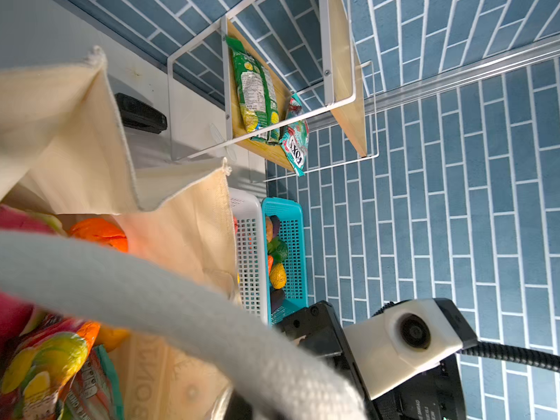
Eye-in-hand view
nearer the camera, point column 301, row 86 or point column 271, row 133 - Point column 271, row 133.
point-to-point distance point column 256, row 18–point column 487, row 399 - 37.0 inches.
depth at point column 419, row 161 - 26.6 inches.
